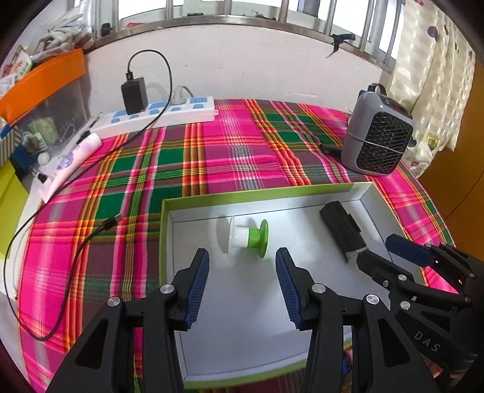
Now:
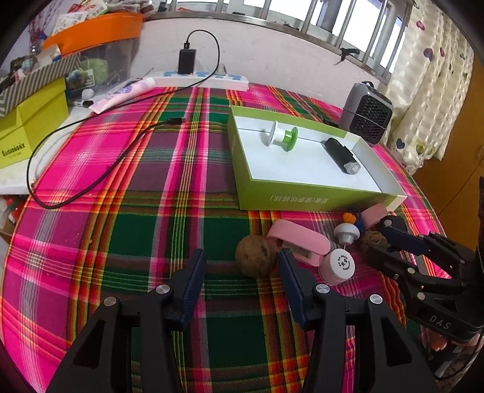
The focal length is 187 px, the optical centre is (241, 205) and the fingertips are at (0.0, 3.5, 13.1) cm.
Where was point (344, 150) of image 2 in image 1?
[348, 226]
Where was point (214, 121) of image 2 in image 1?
[156, 209]
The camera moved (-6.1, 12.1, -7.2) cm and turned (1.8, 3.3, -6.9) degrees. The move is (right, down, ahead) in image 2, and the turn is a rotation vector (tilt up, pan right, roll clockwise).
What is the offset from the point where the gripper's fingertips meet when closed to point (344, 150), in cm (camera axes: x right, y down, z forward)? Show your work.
Same point in image 1: (348, 226)
Lens distortion: too large to triangulate
Estimated depth ≈ 23.8 cm
Right of the camera ≈ 15.2 cm
Down from the camera ≈ -8.1 cm
Offset = (right, down, depth) − fingertips = (15.2, -8.1, 23.8) − (0.0, 3.5, 13.1) = (15.2, -11.6, 10.7) cm
Between the fingers? no
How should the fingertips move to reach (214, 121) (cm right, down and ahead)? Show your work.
Same point in image 1: (156, 209)
Lens distortion: too large to triangulate
Estimated depth ≈ 24.9 cm
Right of the camera ≈ -3.9 cm
Down from the camera ≈ -12.2 cm
Offset = (right, down, depth) − fingertips = (-3.9, -12.2, 24.9) − (0.0, 3.5, 13.1) = (-3.9, -15.7, 11.8) cm
Between the fingers? no
